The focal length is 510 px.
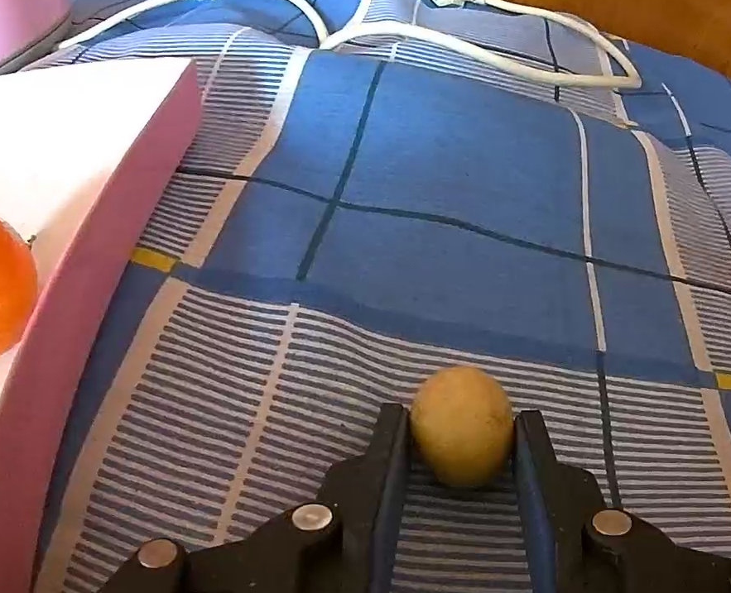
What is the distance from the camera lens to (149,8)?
0.949ft

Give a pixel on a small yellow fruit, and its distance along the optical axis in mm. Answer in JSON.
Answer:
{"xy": [463, 442], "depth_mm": 107}

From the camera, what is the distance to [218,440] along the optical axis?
4.68 inches

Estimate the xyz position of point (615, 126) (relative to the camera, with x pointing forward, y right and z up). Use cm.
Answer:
(22.9, 12.6, 8.9)

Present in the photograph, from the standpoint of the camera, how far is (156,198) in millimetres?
165

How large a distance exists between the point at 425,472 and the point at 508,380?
1.47 inches

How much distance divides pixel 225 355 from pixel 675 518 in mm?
130

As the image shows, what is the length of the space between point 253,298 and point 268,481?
5.7cm

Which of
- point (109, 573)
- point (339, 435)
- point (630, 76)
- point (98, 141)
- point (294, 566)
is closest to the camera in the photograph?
point (294, 566)

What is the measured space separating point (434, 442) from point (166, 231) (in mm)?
113

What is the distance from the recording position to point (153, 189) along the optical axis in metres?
0.162

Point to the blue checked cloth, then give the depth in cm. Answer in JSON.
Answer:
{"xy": [463, 209], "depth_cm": 18.3}

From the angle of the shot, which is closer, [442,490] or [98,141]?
[442,490]

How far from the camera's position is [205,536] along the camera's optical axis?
0.103m

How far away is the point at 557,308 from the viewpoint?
0.513 ft

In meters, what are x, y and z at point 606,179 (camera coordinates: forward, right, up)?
(0.200, 0.104, 0.052)

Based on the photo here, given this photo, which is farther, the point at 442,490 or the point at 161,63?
the point at 161,63

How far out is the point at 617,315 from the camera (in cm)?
15.7

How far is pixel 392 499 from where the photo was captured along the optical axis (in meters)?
0.091

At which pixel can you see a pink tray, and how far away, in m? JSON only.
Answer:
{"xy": [74, 292], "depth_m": 0.115}
